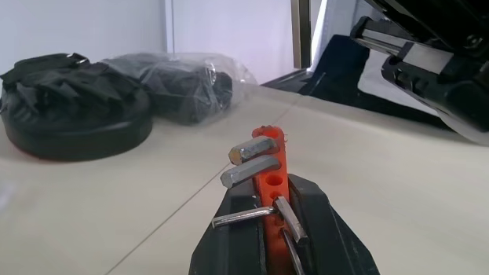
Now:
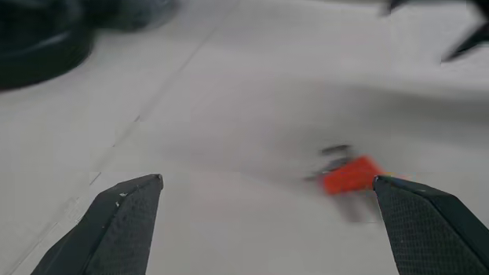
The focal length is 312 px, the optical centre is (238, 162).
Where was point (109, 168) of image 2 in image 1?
[137, 261]
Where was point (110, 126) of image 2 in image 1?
[147, 215]
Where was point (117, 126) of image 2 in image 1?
[154, 217]
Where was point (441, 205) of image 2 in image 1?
on the gripper
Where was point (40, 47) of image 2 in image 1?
[106, 130]
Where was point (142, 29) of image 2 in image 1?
[196, 124]
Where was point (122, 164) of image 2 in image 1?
[150, 259]
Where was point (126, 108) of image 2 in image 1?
[166, 200]
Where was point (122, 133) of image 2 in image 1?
[157, 226]
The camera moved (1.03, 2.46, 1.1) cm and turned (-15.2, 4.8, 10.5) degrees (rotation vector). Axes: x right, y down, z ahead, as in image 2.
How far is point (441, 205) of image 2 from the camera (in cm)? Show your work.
In image 1: it moves with the camera, so can't triangulate
Estimated depth ≈ 7.1 cm
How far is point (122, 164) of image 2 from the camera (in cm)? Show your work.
In image 1: (150, 259)
Lens distortion: small
Without the rotation = (150, 259) rotated by (15.2, -4.8, -10.5) degrees = (138, 191)
Parallax in y = 191 - 164 = 27 px
Pixels from centre = 191 - 162 = 29 px
Depth = (focal length * move down - pixels from centre * move ahead) / parallax = (312 * 2.46 - 29 * 1.1) / 27 = (767.52 - 31.9) / 27 = 735.62 / 27 = 27.2 cm
